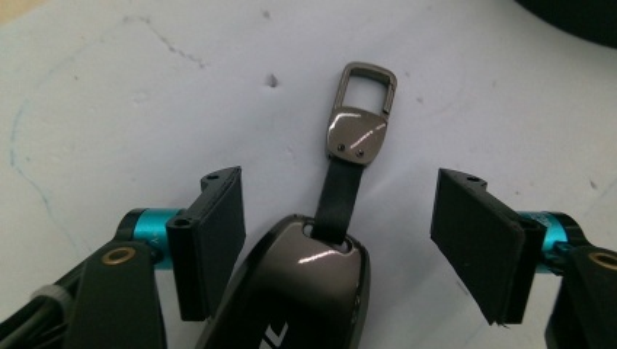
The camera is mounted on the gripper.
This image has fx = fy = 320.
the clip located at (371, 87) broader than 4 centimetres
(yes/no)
No

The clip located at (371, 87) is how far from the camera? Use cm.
12.6

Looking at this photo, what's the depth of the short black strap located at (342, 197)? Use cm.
10.8

